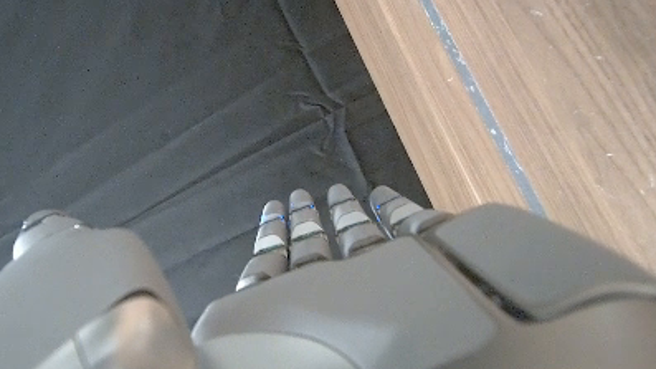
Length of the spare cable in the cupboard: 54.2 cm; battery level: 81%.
How far do you reckon the dark curtain near (116,76) is from pixel (608,55) in mm?
690 mm
Distance of pixel (223,224) relative to pixel (346,83) in mm?
291 mm
What depth would a depth sensor at the camera report for pixel (608,55) in mm?
207 mm
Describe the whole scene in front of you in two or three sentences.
A grey robotic hand with several jointed fingers reaches in from the bottom of the view. Beyond it is a wrinkled dark grey fabric, and on the right is a wood-grain surface with a grey strip running along it. The hand does not appear to be holding anything.
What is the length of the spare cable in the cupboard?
The spare cable in the cupboard is 54.2 cm long.
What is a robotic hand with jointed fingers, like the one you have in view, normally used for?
It is normally used for grasping and handling objects.
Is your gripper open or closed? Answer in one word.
Open
